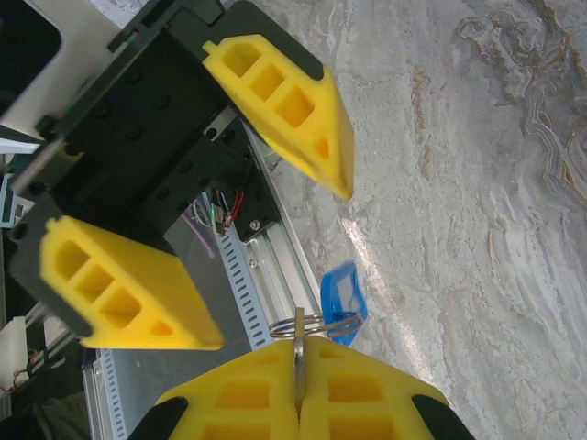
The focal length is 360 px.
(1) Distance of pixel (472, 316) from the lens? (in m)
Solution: 0.321 m
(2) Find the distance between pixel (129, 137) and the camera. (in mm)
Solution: 137 mm
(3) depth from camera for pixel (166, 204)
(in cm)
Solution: 16.5 cm
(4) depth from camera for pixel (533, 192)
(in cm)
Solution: 30.4 cm
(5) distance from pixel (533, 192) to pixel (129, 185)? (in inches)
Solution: 12.4 in
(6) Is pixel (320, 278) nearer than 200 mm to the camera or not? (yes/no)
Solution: no
